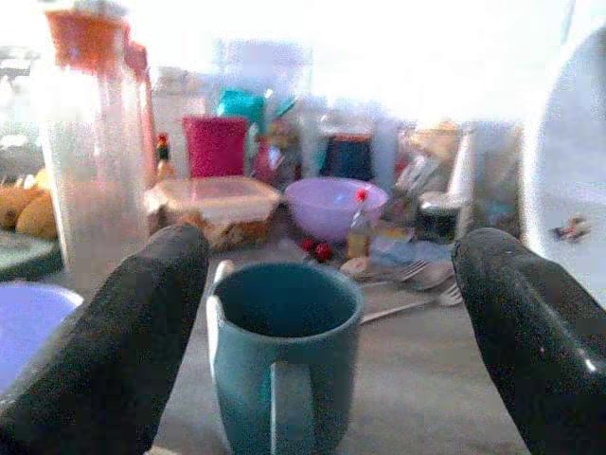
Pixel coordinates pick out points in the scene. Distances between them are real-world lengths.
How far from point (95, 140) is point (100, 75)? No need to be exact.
6 cm
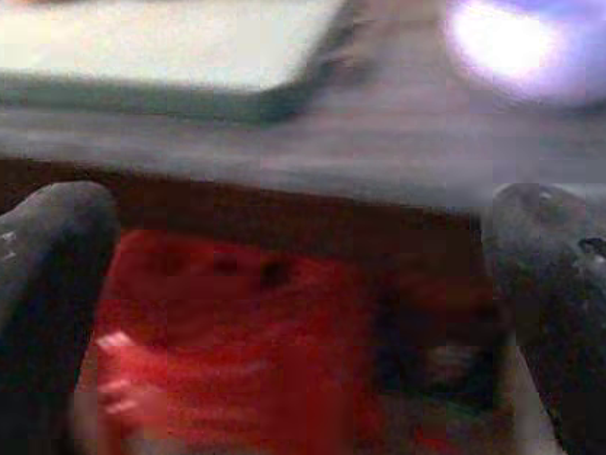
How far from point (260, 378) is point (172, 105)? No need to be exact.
29 cm
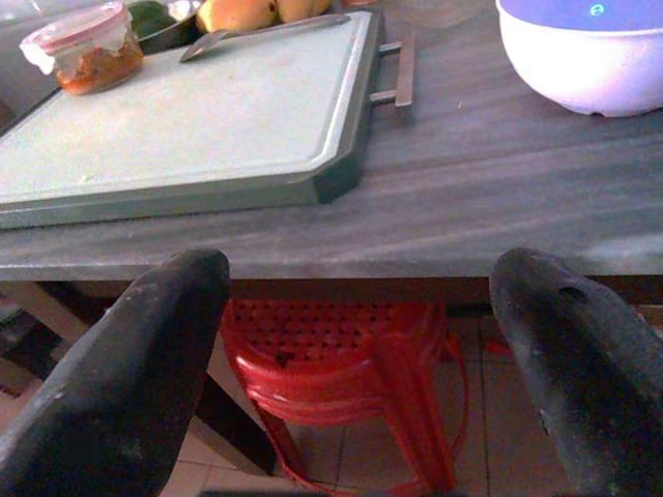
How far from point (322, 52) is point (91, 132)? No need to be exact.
22 cm
